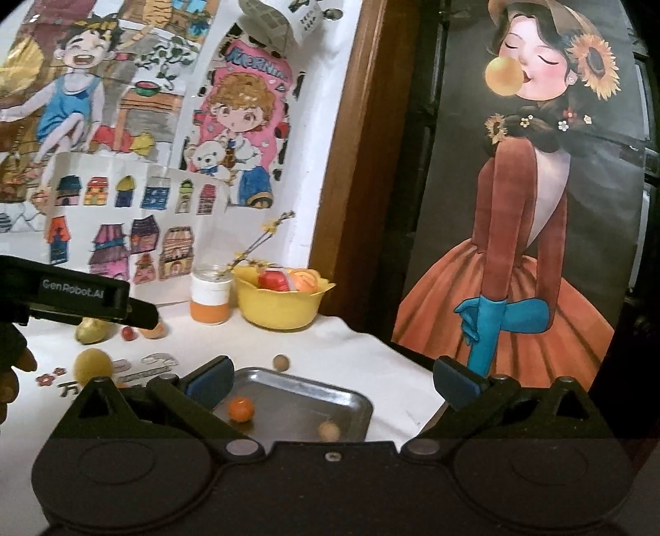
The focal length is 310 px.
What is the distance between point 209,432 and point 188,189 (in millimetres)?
567

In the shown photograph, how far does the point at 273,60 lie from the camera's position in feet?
1.805

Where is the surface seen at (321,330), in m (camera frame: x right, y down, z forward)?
(-0.025, 0.102, 0.670)

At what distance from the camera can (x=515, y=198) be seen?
64.8 cm

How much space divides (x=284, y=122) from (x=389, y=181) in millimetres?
333

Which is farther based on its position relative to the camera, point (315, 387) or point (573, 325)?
point (573, 325)

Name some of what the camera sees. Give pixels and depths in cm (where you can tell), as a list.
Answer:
- small paper tag (309, 18)
- pink poster (243, 120): 56.2 cm

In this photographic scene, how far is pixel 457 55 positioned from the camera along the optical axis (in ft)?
2.186

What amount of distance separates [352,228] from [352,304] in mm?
219

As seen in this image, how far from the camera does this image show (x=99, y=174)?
366 millimetres

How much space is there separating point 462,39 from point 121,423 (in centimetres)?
106.3

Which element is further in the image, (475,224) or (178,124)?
(475,224)

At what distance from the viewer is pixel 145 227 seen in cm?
46.1

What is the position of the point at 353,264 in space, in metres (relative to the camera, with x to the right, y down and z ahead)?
(0.051, -0.052, 0.793)

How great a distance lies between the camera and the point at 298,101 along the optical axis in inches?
25.58

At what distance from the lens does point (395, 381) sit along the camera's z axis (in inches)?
20.28

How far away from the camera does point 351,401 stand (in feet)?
1.330
